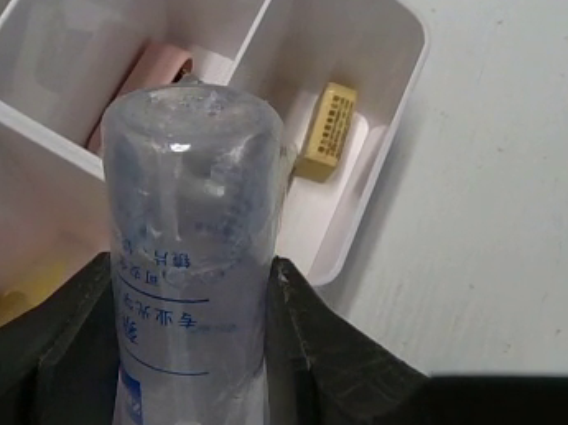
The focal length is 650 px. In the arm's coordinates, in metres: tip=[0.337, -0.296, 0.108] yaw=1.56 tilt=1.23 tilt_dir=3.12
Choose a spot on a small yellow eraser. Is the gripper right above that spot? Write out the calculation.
Small yellow eraser: pixel (331, 122)
Spot straight below the gripper: (194, 271)
Offset right in the image: about 0.049 m
Offset up in the image: about 0.074 m
Image right, in the arm's axes = (cos(yaw), sin(yaw)) = (cos(1.56), sin(1.56)) = (0.011, 1.000)
Image up, in the arm's axes = (-sin(yaw), cos(yaw)) = (-1.000, 0.011)
Move = offset right * image right + offset up * image up = 0.049 * (0.011, 1.000) + 0.074 * (-1.000, 0.011) = (-0.073, 0.050) m
Target = tip + move = (0.337, -0.296) + (-0.073, 0.050) = (0.264, -0.246) m
Length of the move = sqrt((-0.073)^2 + 0.050^2) = 0.088 m
Lined up (within 0.02 m)? 0.088 >= 0.02, so no
